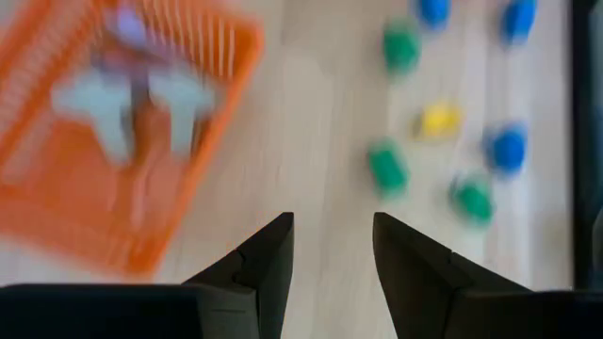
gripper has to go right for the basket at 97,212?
no

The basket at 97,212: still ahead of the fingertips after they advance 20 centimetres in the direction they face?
no

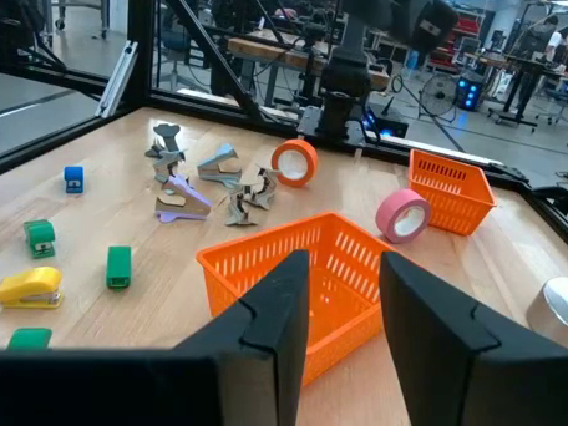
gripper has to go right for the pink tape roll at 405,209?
yes

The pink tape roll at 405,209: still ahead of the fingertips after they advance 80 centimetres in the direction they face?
no

